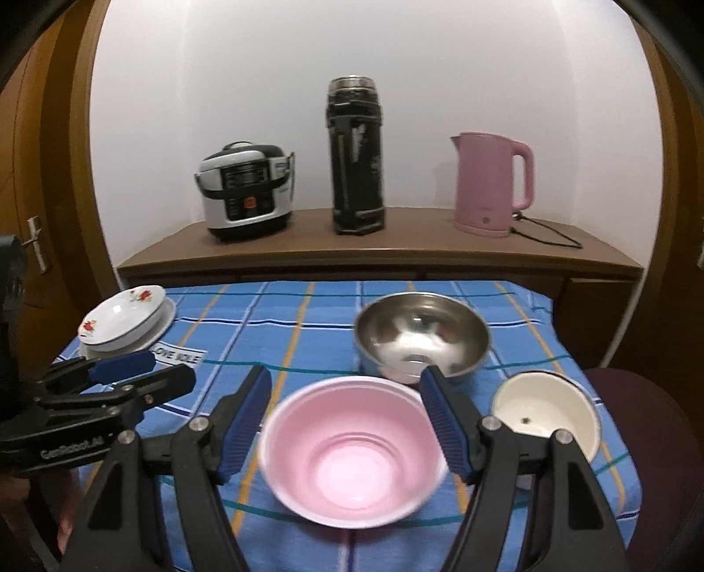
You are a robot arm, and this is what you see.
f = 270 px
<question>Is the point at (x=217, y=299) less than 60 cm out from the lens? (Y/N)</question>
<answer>Y</answer>
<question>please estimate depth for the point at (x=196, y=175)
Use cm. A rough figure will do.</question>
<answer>50</answer>
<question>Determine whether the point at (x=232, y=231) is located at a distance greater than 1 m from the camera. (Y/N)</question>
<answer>N</answer>
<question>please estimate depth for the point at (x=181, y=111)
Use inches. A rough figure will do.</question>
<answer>25</answer>
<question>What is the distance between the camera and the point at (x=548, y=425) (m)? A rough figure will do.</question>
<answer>0.17</answer>
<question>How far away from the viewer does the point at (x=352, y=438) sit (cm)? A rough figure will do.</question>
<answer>19</answer>
